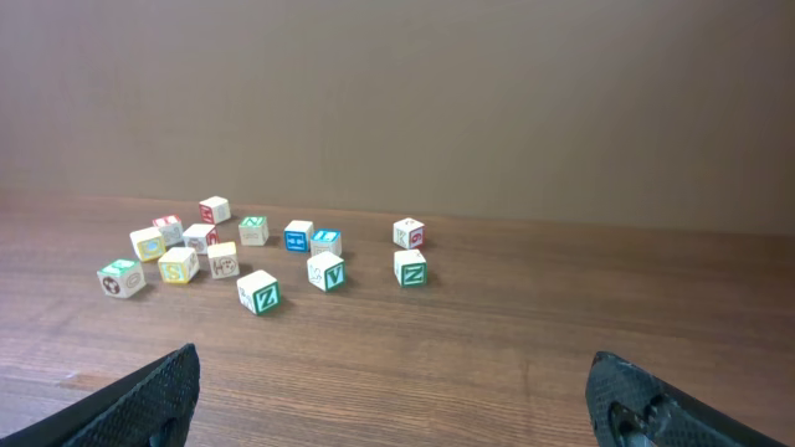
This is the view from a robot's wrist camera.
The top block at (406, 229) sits 436 mm from the gripper's fingertips.
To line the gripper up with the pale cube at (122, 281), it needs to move 294 mm to the left.
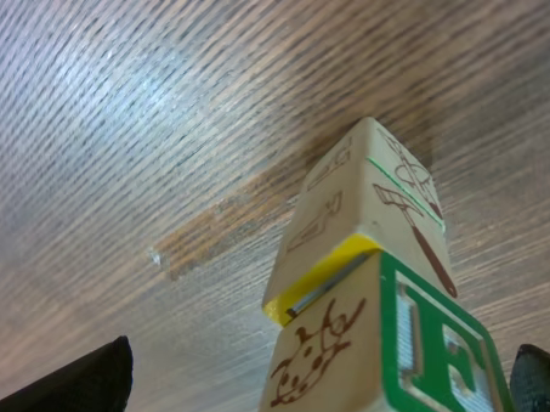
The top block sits 42 mm from the gripper's fingertips.
